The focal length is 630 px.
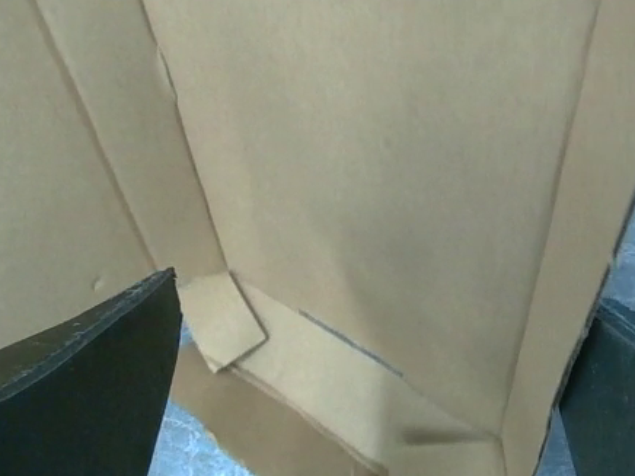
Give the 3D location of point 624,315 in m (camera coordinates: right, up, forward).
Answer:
(0.055, -0.014, 0.109)

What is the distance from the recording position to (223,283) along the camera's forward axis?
0.851ft

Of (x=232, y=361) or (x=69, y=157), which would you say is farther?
(x=232, y=361)

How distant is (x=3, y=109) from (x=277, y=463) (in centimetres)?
15.4

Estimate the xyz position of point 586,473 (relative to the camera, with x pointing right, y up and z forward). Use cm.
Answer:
(5.1, -4.5, 11.7)

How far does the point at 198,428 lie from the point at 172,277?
0.420 feet

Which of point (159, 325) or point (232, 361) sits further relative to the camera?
point (232, 361)

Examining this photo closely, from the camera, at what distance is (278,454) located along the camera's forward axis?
241 millimetres

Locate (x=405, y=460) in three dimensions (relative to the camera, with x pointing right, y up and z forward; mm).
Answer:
(31, -77, 220)

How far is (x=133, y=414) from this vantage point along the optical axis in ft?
0.40

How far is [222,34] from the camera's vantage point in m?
0.16

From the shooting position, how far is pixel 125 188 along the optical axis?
0.20 metres

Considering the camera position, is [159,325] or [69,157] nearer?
[159,325]

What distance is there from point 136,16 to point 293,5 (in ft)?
0.20

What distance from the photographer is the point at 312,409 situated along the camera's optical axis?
241mm

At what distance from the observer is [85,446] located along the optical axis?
0.10 meters

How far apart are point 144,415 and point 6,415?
49 mm

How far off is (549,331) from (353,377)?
0.12 meters

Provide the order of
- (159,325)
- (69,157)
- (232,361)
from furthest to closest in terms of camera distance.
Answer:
(232,361) > (69,157) > (159,325)

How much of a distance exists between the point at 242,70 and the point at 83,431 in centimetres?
9.6

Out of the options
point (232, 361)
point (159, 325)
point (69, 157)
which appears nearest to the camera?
point (159, 325)

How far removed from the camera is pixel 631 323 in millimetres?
104

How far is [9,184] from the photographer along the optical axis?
0.18 m
